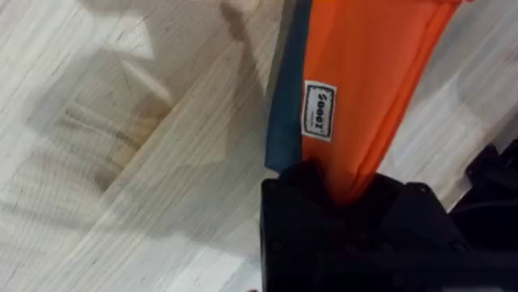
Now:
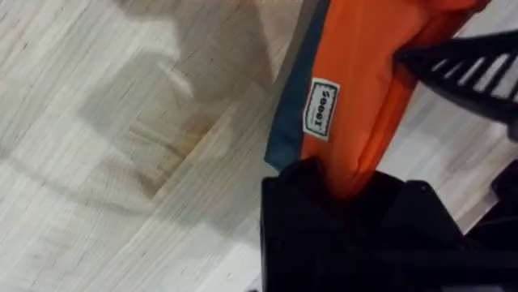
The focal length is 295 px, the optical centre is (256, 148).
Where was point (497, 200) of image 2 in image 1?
[470, 186]
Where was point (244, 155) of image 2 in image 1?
[210, 143]
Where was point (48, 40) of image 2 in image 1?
out of view
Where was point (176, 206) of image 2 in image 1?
[132, 204]
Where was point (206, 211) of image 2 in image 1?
[168, 209]
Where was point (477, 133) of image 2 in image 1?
[452, 120]
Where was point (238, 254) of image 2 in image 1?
[207, 255]
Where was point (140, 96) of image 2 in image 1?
[78, 71]
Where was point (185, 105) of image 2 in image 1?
[136, 83]
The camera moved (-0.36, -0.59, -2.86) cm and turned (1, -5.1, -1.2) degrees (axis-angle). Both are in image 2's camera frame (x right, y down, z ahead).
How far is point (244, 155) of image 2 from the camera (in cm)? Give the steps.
In image 1: (210, 143)
Lens distortion: small
Corrected for the turn = (210, 143) rotated by (-1, 5.1, 1.2) degrees = (237, 147)
Parallax in y = 147 - 155 = -8 px, too small to triangulate
Depth by eye ≈ 24.1 cm
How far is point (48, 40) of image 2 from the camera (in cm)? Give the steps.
In image 1: out of view, so can't triangulate
Depth by eye ≈ 17.3 cm
